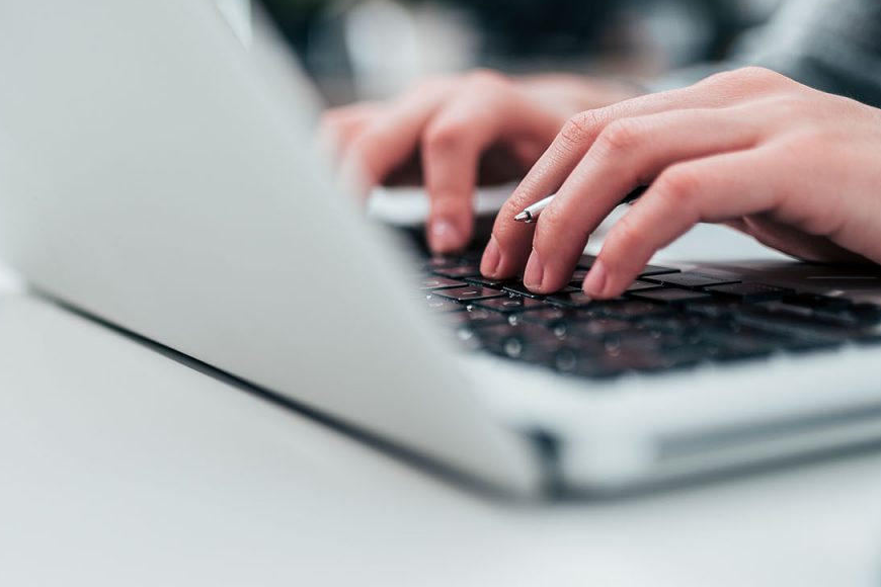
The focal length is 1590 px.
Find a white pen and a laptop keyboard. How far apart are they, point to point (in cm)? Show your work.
White pen: at (547, 200), depth ≈ 54.6 cm
Laptop keyboard: at (654, 322), depth ≈ 47.3 cm
Difference in the image plane ≈ 4.4 cm
Depth difference = 54.6 − 47.3 = 7.3 cm
Straight-line distance = √(difference in the image plane² + depth difference²) = √(4.4² + 7.3²) = 8.5 cm
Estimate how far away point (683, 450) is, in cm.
40.3
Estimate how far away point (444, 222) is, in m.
0.684
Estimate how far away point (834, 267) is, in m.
0.572
